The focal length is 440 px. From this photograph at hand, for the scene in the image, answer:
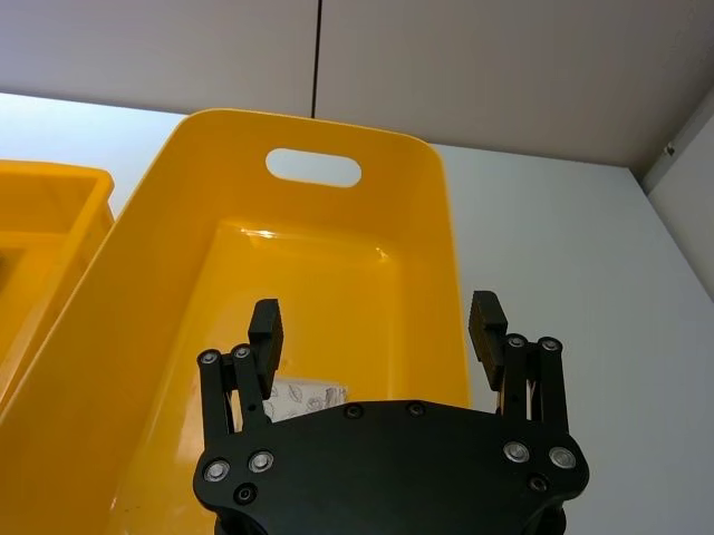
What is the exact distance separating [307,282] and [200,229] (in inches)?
3.92

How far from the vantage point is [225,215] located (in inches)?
15.65

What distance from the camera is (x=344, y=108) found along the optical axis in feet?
1.675

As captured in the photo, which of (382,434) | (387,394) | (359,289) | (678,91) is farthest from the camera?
(678,91)

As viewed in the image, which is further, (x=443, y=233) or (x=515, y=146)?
(x=515, y=146)

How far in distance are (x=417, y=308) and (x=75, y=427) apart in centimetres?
22.1

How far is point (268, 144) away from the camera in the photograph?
0.338 m

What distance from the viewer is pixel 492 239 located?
1.446 feet

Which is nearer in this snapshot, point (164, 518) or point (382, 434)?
point (382, 434)

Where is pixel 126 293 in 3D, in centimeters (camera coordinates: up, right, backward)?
(-1.6, -13.7, -25.6)

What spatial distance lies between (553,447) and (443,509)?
33 millimetres

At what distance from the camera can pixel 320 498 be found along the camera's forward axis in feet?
0.322

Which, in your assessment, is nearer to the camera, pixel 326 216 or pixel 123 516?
pixel 123 516

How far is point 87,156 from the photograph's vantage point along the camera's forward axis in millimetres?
456

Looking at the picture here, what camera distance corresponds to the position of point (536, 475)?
102mm

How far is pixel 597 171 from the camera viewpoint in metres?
0.539

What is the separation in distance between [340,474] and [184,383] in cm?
24.1

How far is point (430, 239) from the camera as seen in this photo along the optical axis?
1.061 ft

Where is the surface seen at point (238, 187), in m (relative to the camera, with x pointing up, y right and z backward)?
(0.068, -0.104, -0.376)

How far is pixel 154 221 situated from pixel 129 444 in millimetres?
142

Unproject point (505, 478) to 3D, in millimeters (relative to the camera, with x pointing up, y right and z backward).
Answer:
(-49, 34, -100)

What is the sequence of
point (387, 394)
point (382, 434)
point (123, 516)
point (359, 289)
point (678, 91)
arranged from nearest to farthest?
point (382, 434) < point (123, 516) < point (387, 394) < point (359, 289) < point (678, 91)

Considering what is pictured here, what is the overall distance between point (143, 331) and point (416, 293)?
0.192 meters
